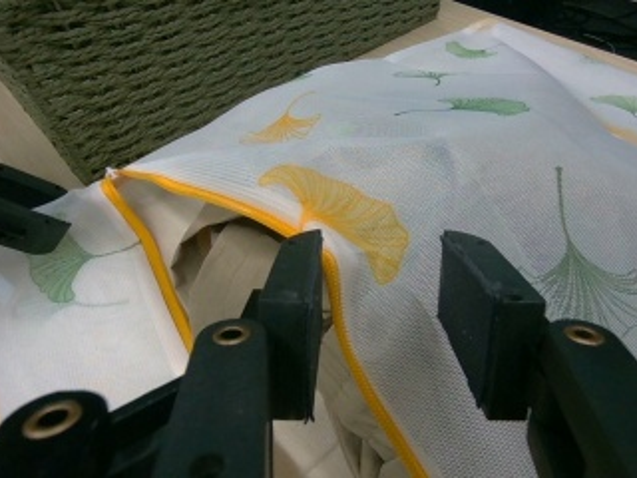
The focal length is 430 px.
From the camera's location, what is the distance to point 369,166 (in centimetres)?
17.7

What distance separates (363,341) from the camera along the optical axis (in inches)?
4.87

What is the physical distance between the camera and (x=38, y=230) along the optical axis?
0.227 metres

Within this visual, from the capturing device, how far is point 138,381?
205 mm

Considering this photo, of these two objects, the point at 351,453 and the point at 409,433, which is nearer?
the point at 409,433

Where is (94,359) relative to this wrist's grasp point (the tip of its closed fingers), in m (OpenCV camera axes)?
(-0.123, 0.052, 0.103)

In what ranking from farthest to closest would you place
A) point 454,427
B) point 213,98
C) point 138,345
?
point 213,98, point 138,345, point 454,427

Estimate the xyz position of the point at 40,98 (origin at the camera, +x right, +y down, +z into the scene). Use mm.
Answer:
(-153, -78, 248)

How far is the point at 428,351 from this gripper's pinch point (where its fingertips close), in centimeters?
3.0

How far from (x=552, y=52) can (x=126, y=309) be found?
407 mm

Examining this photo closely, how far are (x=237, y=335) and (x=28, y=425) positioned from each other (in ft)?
0.094

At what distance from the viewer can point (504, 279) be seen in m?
0.078

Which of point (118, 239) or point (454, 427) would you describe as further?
point (118, 239)

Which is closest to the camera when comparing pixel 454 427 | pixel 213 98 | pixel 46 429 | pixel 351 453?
pixel 46 429

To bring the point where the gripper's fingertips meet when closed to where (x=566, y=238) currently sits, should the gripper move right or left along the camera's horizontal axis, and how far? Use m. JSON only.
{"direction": "right", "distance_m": 0.084}

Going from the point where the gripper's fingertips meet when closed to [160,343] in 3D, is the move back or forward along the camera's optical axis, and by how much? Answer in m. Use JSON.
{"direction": "forward", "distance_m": 0.105}

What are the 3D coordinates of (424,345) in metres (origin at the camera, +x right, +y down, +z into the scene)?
(0.030, 0.030, 0.120)

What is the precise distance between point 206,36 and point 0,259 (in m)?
0.185

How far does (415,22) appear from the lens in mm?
424

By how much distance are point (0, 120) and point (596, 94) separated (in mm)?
480

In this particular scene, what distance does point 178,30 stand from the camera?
0.911 feet

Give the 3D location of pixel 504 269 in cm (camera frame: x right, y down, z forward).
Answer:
(3.6, 0.6, 8.2)

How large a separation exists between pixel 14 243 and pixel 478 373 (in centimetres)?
23.2

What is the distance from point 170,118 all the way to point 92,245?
104mm

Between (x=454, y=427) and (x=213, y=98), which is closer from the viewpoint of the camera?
(x=454, y=427)

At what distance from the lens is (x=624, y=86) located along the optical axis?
1.120 feet

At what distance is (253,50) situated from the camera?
32.2 cm
